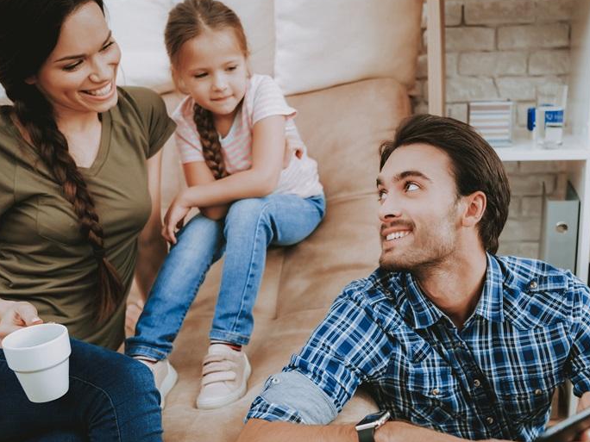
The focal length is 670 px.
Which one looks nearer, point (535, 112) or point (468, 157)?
point (468, 157)

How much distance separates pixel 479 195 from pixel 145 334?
76 cm

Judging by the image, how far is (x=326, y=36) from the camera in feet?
6.53

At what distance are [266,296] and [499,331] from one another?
2.40 ft

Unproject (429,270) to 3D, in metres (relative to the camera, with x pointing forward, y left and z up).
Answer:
(1.20, -0.24, -0.09)

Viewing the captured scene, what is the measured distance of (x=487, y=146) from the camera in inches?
49.5

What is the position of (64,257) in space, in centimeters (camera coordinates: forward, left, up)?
(148, 49, -8)

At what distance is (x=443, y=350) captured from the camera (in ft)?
3.92

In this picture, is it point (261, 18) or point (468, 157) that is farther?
point (261, 18)

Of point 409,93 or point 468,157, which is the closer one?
point 468,157

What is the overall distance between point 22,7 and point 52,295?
1.92 ft

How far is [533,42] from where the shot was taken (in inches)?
80.4

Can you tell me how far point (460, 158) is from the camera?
123 centimetres

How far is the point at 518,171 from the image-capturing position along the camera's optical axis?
2.16m

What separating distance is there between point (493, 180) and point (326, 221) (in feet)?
2.30

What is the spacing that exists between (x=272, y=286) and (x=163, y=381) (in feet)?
1.46

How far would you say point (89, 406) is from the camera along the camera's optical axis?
1232mm

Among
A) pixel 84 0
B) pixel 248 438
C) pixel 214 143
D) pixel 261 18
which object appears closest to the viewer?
pixel 248 438

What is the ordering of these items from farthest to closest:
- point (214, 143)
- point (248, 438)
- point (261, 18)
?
point (261, 18) > point (214, 143) > point (248, 438)

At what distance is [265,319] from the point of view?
5.61 ft

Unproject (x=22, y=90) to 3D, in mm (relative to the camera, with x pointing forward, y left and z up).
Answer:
(1402, 549, 263)

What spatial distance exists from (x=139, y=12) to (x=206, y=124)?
655 millimetres

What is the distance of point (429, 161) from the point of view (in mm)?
1227
